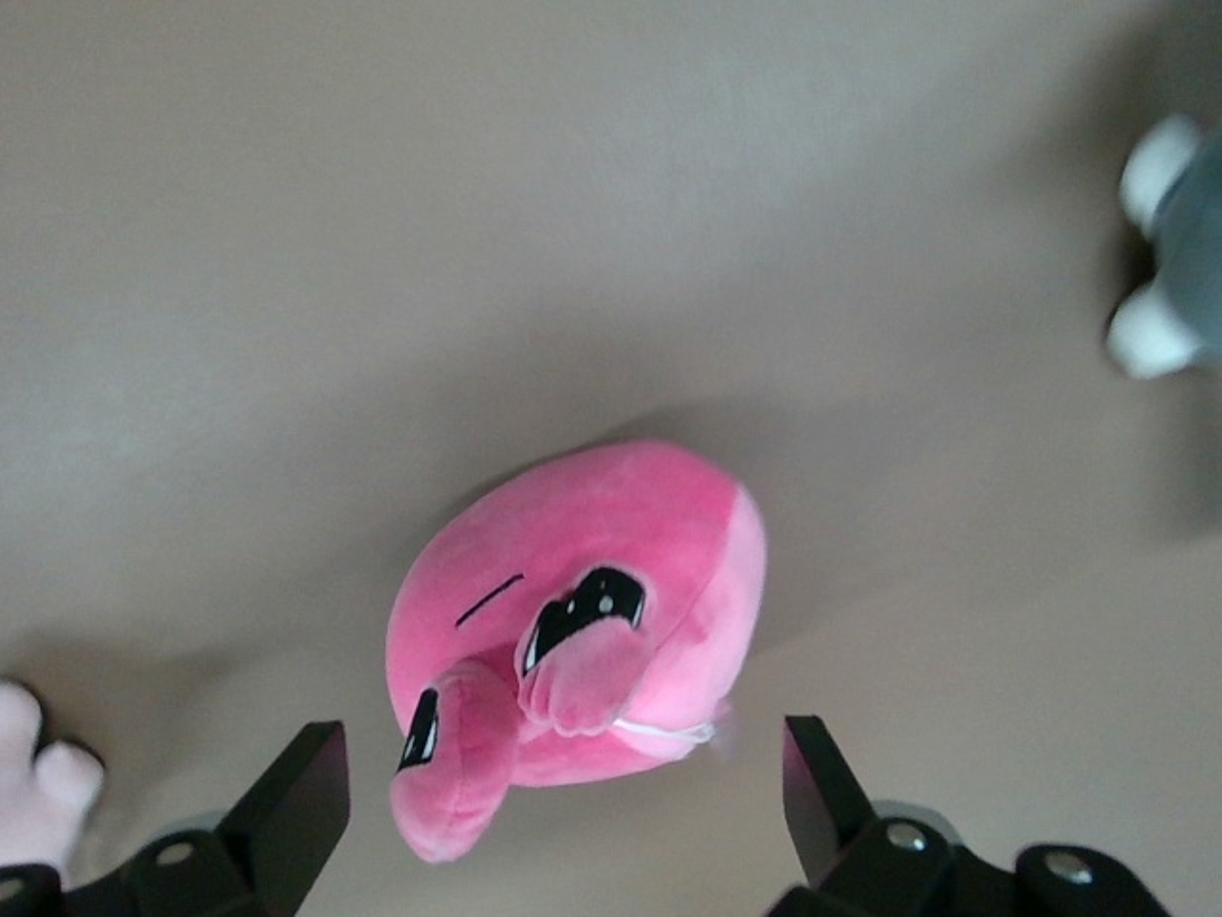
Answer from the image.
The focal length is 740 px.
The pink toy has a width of 172mm.
